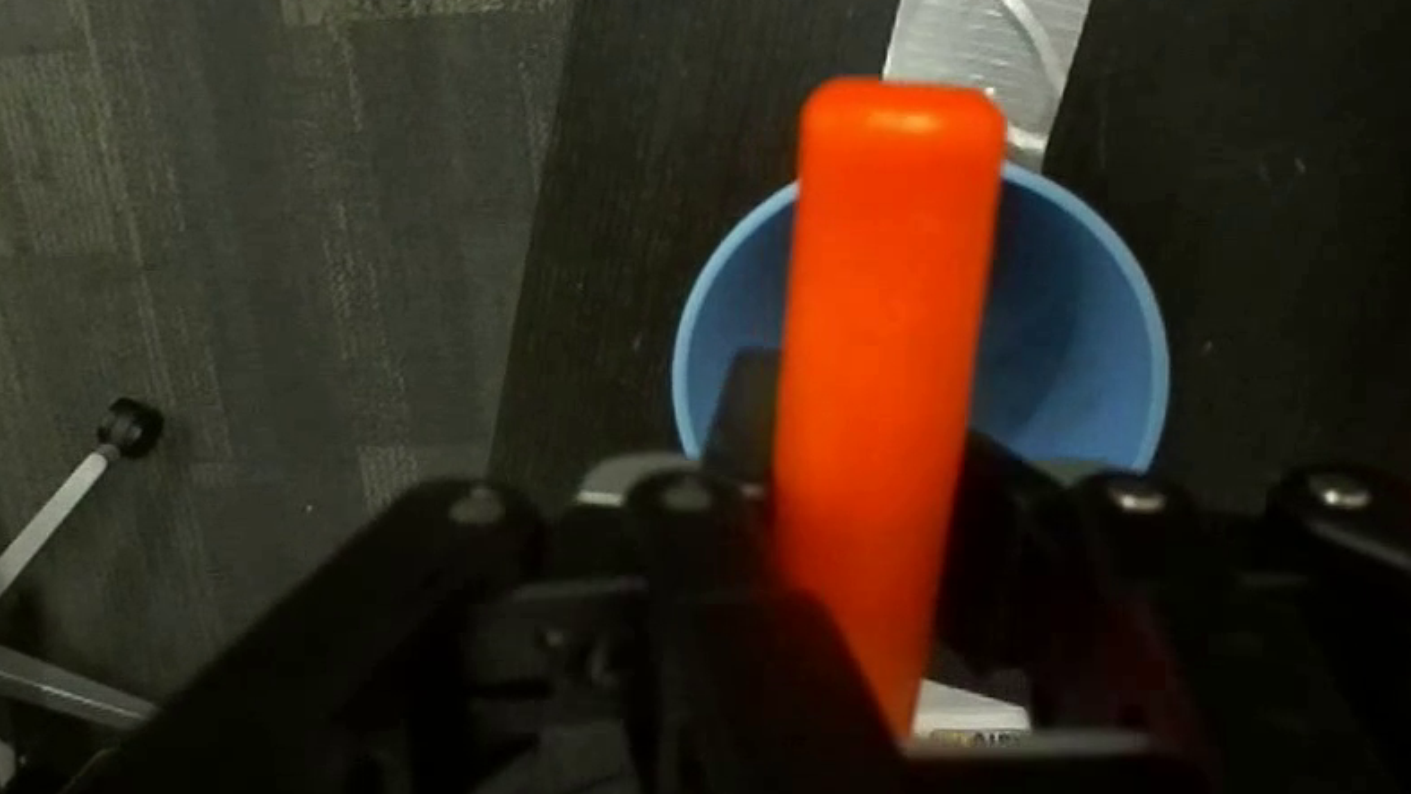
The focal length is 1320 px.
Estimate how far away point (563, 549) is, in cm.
12.5
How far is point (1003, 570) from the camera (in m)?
0.134
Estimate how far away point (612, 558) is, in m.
0.123
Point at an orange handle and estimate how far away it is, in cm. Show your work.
Location: (899, 140)
Edge pixels: (779, 395), (968, 414)
Size in pixels = sqrt((968 - 779)^2 + (414 - 395)^2) = 190 px
Actual size: about 1.9 cm
Depth = focal length * actual size / size in pixels = 1320 * 1.9 / 190 = 13.2 cm
